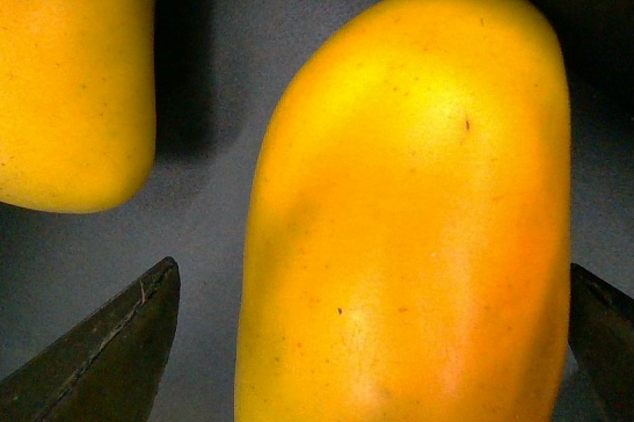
measured fingertip distance to the long yellow mango at (406, 285): 1.4 inches
